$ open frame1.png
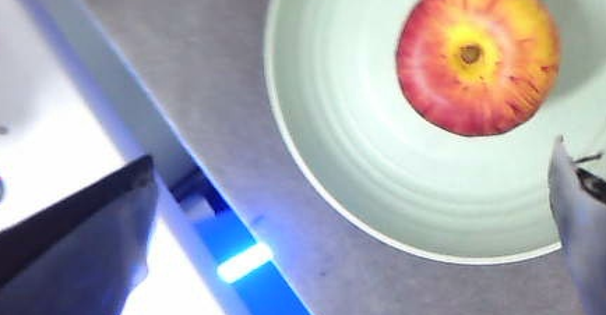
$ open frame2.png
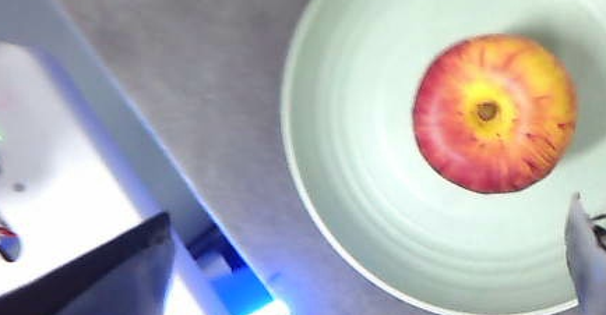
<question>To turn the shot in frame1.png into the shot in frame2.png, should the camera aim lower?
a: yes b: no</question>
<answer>b</answer>
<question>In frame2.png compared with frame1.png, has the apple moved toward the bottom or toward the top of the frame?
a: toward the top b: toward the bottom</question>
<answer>b</answer>
